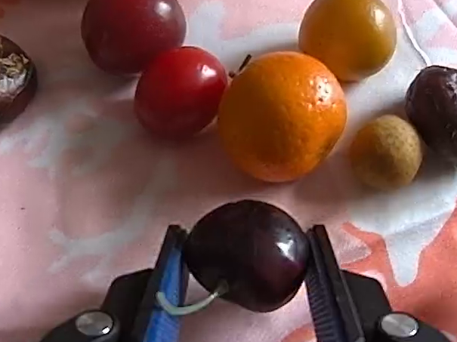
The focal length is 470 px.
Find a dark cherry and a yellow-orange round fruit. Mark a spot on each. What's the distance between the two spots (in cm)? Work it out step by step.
Dark cherry: at (248, 265), depth: about 10.5 cm
Yellow-orange round fruit: at (348, 31), depth: about 15.9 cm
Offset in the image plane: about 7.4 cm
Depth offset = 15.9 - 10.5 = 5.4 cm
Total distance = sqrt(offset in the image plane^2 + depth offset^2) = sqrt(7.4^2 + 5.4^2) = 9.2 cm
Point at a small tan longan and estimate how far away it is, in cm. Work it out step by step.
Location: (386, 152)
Edge pixels: (352, 174), (419, 133)
Size in the image = sqrt((419 - 352)^2 + (174 - 133)^2) = 79 px
True size: about 2.5 cm
Distance = focal length * true size / size in the image = 470 * 2.5 / 79 = 14.9 cm
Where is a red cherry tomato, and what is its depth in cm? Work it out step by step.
Location: (180, 91)
Edge pixels: (161, 140), (196, 47)
Size in the image = sqrt((196 - 161)^2 + (140 - 47)^2) = 99 px
True size: about 3.3 cm
Distance = focal length * true size / size in the image = 470 * 3.3 / 99 = 15.7 cm
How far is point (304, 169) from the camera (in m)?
0.14
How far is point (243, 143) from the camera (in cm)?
13.5
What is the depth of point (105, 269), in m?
0.14
